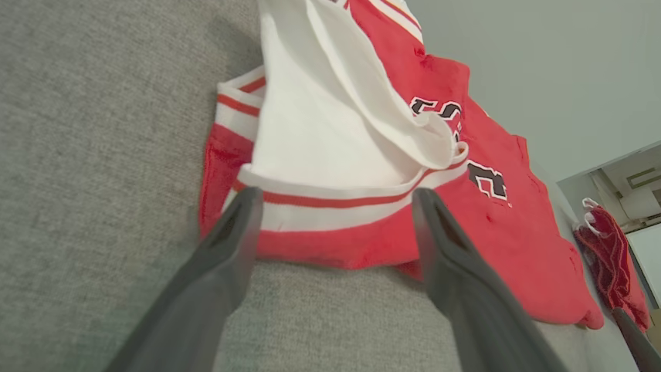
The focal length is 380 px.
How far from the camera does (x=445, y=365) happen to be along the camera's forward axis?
19.3cm

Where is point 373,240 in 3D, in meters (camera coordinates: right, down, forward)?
(0.018, 0.023, 0.161)

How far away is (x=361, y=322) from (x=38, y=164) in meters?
0.130

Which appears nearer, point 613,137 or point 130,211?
point 130,211

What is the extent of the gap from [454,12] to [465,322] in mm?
787

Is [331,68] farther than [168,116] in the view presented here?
Yes

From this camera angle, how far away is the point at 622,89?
2.980 feet

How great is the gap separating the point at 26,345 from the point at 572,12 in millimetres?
934

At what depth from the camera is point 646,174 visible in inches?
150.12

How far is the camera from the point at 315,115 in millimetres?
149

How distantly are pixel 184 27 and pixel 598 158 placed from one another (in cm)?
130.5

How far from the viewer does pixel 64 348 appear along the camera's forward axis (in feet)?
0.298

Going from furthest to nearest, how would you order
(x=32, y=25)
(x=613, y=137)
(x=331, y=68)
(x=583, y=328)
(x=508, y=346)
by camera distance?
(x=613, y=137)
(x=583, y=328)
(x=331, y=68)
(x=32, y=25)
(x=508, y=346)

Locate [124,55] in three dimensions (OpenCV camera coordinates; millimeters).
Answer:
(-72, -46, 130)

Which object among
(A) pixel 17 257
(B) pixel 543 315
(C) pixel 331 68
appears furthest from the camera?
(B) pixel 543 315

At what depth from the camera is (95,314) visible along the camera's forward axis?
9.7 centimetres

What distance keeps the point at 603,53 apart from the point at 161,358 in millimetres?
1035

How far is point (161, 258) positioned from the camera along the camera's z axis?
114mm

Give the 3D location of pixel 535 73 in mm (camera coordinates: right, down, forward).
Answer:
(472, -259, 866)

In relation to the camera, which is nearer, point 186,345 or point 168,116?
point 186,345

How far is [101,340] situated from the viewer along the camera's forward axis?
9.7 centimetres

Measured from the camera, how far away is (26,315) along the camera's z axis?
88 millimetres

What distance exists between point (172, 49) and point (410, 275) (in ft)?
0.502
